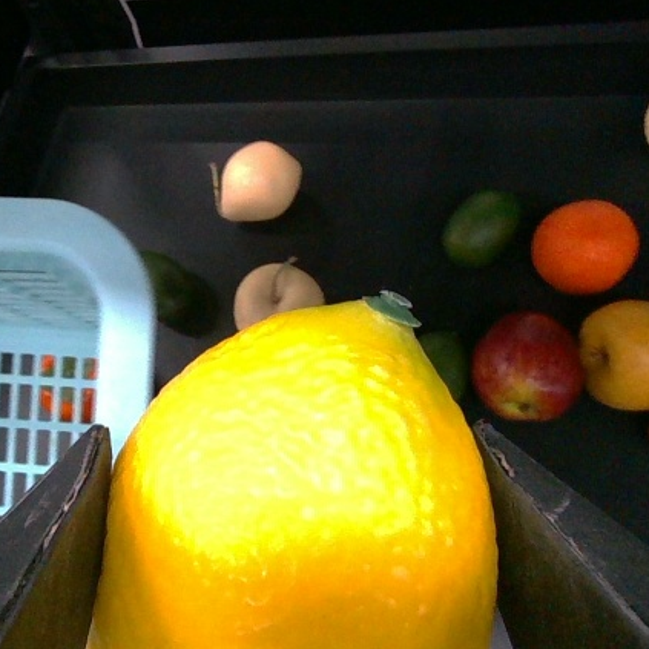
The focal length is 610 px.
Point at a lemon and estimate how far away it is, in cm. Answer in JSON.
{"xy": [299, 491], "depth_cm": 7.4}
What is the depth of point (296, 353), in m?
0.086
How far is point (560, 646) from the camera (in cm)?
7.3
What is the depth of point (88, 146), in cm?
76.1
